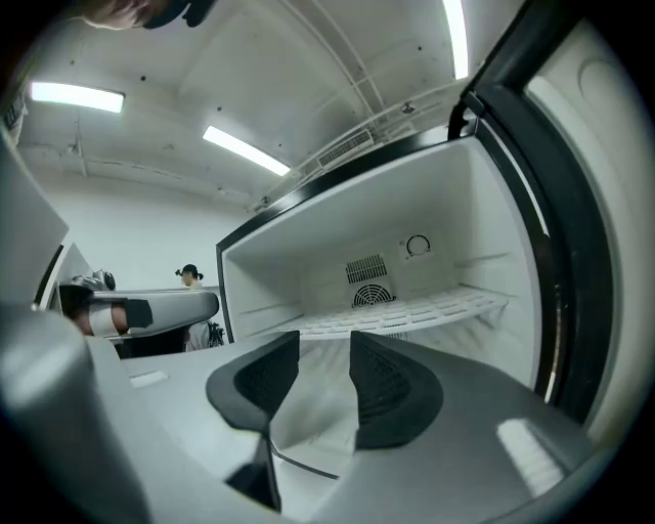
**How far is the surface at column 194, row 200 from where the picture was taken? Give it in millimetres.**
2064 mm.

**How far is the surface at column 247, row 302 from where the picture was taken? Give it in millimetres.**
256 mm.

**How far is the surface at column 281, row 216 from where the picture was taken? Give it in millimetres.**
176 mm.

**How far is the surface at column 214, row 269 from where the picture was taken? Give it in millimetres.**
2149 mm.

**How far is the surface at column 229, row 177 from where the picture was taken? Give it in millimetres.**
2224 mm.

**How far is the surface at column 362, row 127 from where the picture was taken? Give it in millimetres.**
1697 mm.

